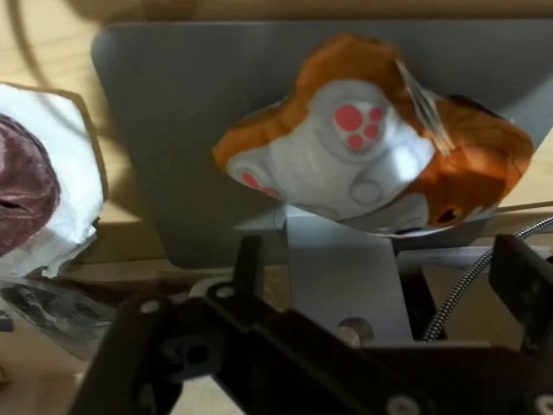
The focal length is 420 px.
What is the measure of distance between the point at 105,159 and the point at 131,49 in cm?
8.3

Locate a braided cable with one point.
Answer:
(464,282)

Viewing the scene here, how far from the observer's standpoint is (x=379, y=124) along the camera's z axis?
0.146 m

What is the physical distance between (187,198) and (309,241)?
0.272 feet

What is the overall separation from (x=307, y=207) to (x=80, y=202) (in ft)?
0.475

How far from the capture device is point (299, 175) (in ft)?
0.556

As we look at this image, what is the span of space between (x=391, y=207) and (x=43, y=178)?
18.0cm

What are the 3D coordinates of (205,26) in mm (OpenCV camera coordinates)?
(-30, -77, 182)

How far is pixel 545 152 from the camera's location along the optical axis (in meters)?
0.273

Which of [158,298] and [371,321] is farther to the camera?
[371,321]

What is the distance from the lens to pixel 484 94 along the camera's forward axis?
0.721ft

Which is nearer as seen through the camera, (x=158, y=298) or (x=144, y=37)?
(x=158, y=298)

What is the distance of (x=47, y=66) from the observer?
200 millimetres

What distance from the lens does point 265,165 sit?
178 millimetres

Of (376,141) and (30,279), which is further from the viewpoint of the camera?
(30,279)

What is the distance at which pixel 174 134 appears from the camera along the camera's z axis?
0.228 meters

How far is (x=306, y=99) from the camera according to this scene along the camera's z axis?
15.2 cm

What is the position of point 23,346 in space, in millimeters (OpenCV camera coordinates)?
(-242, 133, 419)
